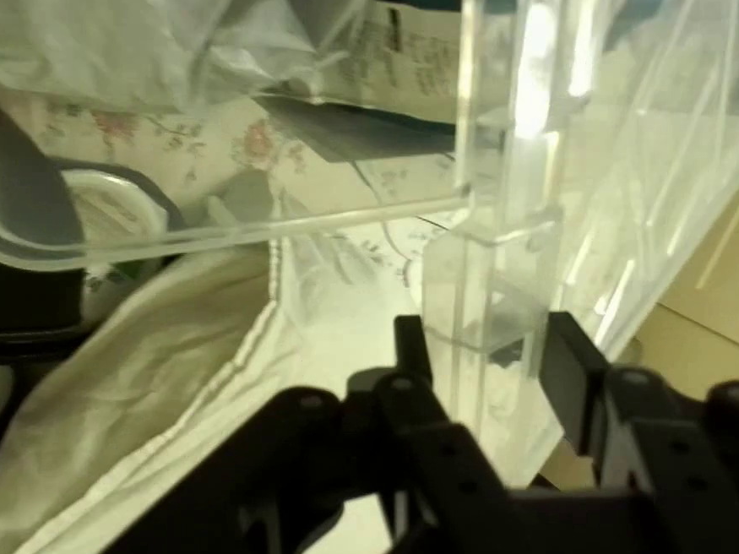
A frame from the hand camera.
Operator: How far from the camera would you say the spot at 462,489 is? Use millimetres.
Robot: 88 millimetres
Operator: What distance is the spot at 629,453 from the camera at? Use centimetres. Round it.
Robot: 10 centimetres
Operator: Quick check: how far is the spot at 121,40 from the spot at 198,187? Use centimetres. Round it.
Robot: 28 centimetres
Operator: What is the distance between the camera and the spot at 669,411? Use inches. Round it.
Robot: 5 inches
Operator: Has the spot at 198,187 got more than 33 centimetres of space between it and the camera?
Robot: yes
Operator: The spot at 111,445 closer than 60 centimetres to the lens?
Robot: yes
